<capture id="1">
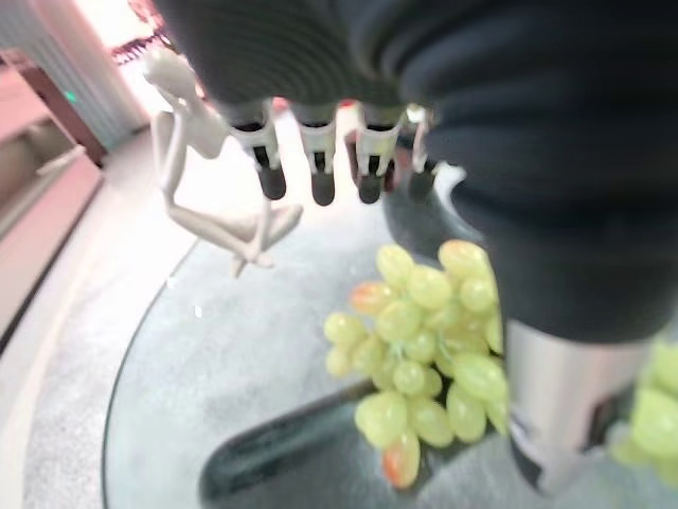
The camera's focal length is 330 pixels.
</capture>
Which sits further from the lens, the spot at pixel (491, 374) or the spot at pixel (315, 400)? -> the spot at pixel (315, 400)
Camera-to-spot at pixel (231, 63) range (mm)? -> 68 millimeters
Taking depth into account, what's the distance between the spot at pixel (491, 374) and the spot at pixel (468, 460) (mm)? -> 52 millimeters
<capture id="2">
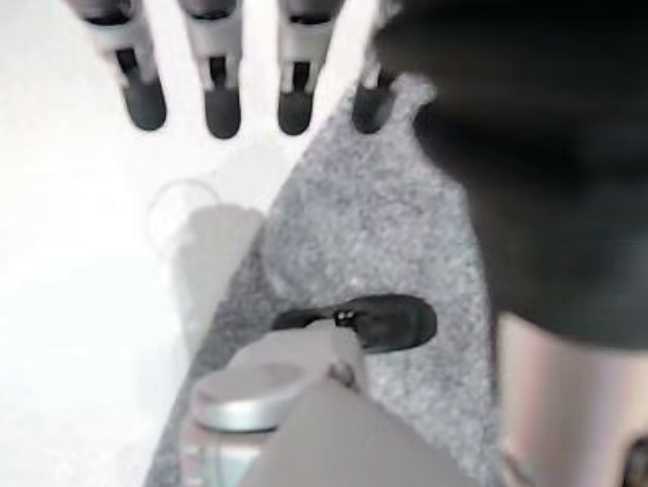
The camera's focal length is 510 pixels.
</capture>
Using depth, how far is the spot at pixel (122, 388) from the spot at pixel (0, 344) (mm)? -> 184 millimeters
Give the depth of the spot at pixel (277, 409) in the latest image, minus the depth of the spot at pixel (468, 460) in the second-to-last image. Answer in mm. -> 58 millimeters
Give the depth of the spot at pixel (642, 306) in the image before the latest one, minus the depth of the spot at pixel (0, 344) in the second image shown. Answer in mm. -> -598 millimeters
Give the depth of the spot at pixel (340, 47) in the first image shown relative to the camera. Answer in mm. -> 63 millimeters
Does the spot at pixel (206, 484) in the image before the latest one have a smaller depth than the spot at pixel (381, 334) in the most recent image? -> yes
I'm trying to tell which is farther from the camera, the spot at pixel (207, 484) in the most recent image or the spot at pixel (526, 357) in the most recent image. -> the spot at pixel (207, 484) in the most recent image
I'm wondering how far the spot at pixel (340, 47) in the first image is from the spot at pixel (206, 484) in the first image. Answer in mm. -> 254 millimeters
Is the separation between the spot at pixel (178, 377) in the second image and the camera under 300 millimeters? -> no
